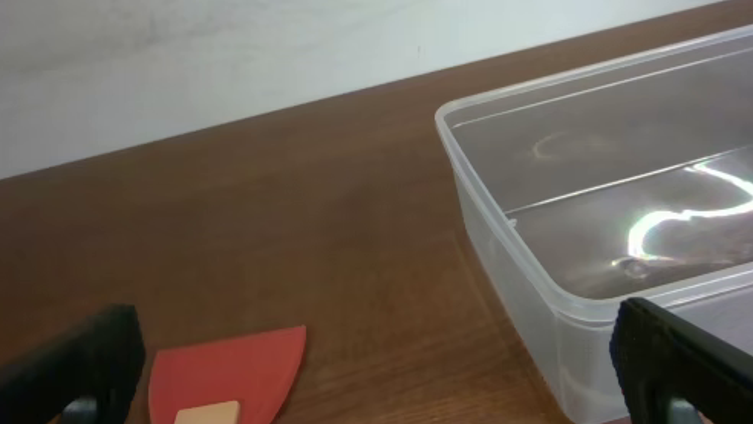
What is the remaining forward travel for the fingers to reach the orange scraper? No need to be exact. 13 cm
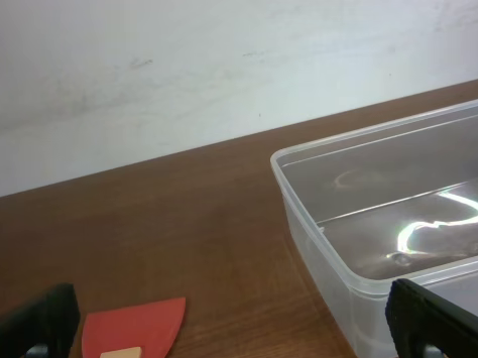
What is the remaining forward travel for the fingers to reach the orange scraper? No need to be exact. 13 cm
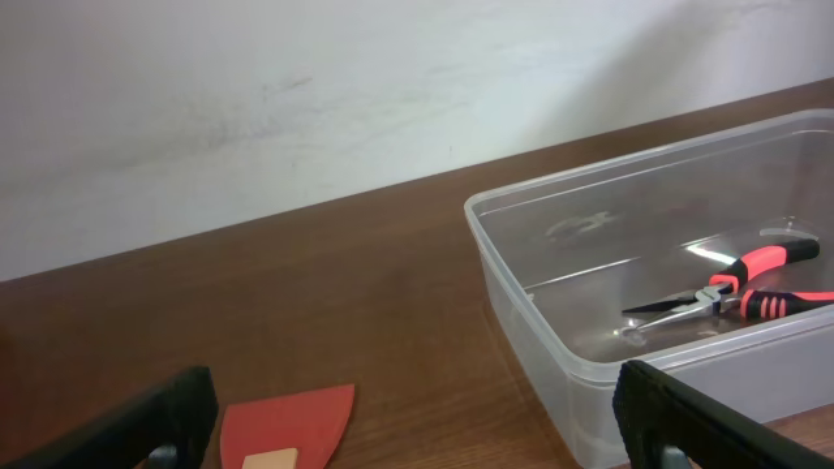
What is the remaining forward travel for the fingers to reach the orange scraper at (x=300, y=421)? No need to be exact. 13 cm
